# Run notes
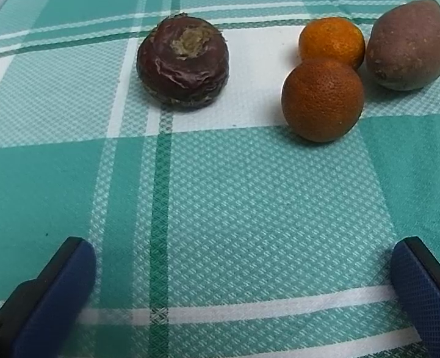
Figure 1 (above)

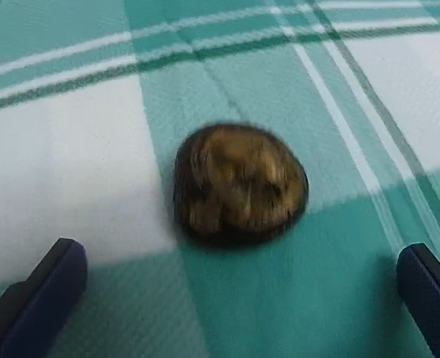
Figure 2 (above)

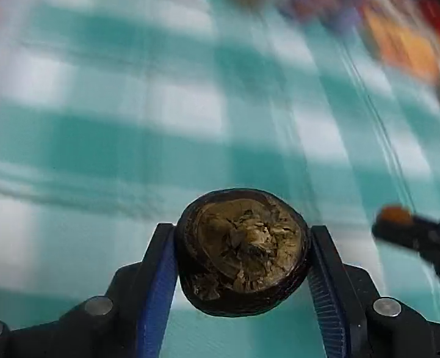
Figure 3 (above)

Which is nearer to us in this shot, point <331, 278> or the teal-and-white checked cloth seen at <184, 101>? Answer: Point <331, 278>.
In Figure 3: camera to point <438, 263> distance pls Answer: About 22.2 centimetres from the camera.
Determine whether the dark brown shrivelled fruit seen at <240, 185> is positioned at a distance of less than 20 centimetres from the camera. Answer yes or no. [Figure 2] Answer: Yes
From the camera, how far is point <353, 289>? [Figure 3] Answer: I'd estimate 8.7 centimetres.
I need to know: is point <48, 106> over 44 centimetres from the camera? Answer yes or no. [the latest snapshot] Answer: No
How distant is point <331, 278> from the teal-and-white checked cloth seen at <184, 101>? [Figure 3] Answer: That's roughly 33.6 centimetres.
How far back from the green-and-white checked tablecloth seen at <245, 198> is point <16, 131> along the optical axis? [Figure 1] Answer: Roughly 2.8 centimetres.
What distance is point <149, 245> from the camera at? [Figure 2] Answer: I'd say 11.8 centimetres.
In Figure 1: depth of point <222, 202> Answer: 12.9 centimetres or so.
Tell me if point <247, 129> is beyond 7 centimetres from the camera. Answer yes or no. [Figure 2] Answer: Yes
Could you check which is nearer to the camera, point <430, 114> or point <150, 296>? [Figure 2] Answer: It's point <150, 296>.
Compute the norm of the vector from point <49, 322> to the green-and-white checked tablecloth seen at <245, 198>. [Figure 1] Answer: ~7.5 centimetres
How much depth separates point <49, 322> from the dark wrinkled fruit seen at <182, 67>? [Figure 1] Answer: Just about 6.5 centimetres.
